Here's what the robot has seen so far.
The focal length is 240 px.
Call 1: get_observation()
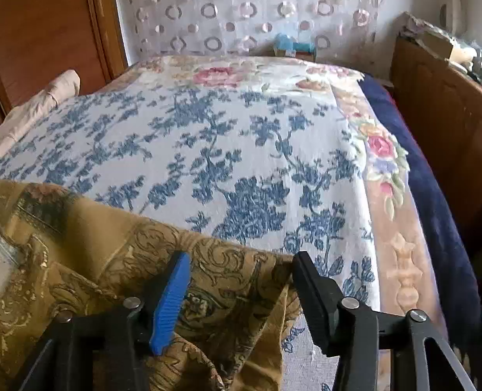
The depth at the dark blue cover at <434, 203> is 456 mm.
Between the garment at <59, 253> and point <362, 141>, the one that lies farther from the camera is point <362, 141>.
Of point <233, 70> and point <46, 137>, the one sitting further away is point <233, 70>.
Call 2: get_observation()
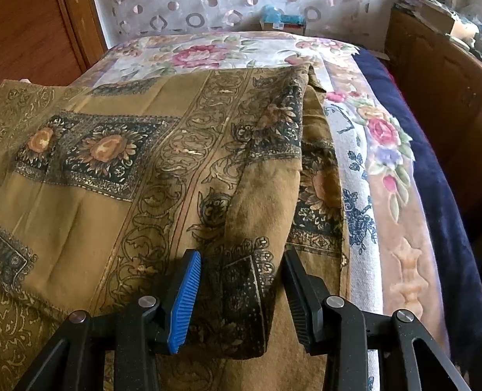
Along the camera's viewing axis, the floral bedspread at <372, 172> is 547 mm out.
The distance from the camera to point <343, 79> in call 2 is 830 mm.
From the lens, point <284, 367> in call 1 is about 113 mm away.
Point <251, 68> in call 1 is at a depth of 1133 mm.
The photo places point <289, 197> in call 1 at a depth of 207 mm.
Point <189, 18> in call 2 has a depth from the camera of 1507 mm.
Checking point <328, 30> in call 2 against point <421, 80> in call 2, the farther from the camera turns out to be point <328, 30> in call 2.
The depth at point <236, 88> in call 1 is 965 mm.
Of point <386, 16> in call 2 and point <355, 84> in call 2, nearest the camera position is point <355, 84> in call 2.
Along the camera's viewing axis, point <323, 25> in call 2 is 1443 mm out.
